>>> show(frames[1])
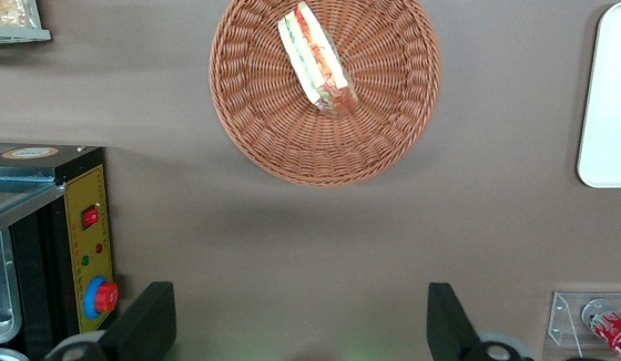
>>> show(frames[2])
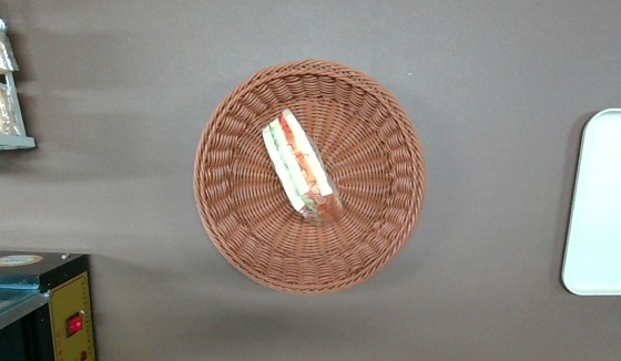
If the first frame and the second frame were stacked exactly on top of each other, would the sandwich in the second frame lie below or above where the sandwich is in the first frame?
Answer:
Below
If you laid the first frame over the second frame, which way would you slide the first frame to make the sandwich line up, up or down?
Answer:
Down
